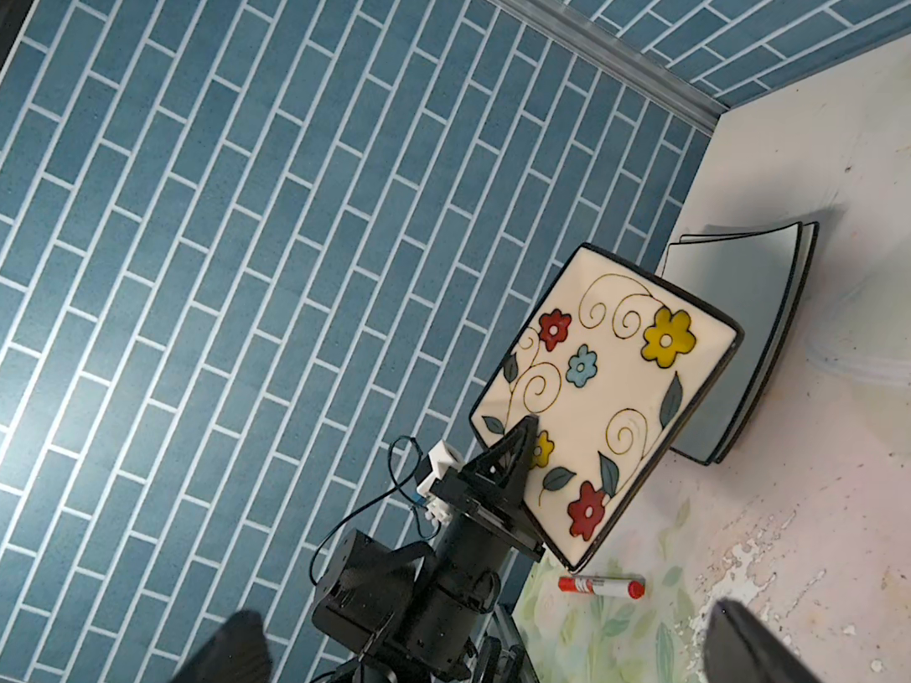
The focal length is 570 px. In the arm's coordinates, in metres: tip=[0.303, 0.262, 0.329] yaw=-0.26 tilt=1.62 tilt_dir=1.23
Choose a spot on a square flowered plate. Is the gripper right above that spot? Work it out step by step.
Square flowered plate: pixel (611, 364)
Where the gripper would land: right of the image
Gap right in the image ≈ -0.053 m
Gap up in the image ≈ 0.341 m
Image right, in the arm's axes = (cos(yaw), sin(yaw)) = (cos(-0.26), sin(-0.26)) = (0.966, -0.257)
Image up, in the arm's axes = (-sin(yaw), cos(yaw)) = (0.257, 0.966)
Move = gap right * image right + gap up * image up = -0.053 * (0.966, -0.257) + 0.341 * (0.257, 0.966) = (0.036, 0.343) m
Target = tip + move = (0.303, 0.262) + (0.036, 0.343) = (0.339, 0.605) m
Length of the move = sqrt(0.036^2 + 0.343^2) = 0.345 m
Lined up (within 0.02 m)? 0.345 >= 0.02, so no
